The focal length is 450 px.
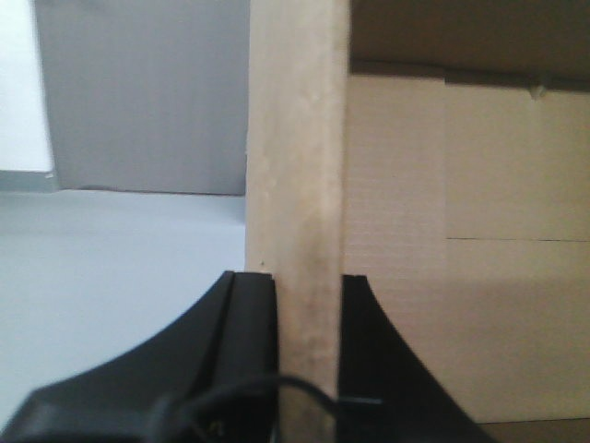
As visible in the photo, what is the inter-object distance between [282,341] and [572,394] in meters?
0.347

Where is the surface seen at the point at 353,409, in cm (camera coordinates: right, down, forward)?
(1.0, 3.0, 6.5)

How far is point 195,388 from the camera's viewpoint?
0.216ft

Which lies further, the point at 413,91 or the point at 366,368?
the point at 413,91

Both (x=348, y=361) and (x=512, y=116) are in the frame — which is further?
(x=512, y=116)

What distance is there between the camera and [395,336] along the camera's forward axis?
0.085 metres

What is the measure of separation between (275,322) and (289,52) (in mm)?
69

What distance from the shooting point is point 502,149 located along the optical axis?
34.9cm

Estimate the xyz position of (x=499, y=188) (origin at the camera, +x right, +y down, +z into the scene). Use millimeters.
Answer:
(163, -8, 346)

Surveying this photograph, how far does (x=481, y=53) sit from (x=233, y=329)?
30.4cm

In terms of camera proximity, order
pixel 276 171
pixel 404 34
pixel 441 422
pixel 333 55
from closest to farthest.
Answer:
1. pixel 441 422
2. pixel 333 55
3. pixel 276 171
4. pixel 404 34

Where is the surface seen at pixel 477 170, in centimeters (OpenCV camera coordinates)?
(14.6, -2.2, 34.5)

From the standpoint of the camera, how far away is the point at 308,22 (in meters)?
0.102

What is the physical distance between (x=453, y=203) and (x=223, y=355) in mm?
293

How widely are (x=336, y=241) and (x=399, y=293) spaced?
26.2 cm

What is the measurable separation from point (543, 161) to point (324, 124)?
327 millimetres

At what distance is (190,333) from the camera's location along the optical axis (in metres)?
0.082

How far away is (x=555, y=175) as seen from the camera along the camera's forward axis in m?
0.354

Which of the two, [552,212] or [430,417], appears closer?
[430,417]

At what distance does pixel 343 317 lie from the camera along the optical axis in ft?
0.296

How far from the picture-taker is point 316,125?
9.3 centimetres

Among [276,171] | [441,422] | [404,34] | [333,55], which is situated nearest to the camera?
[441,422]

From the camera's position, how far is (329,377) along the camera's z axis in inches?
2.83
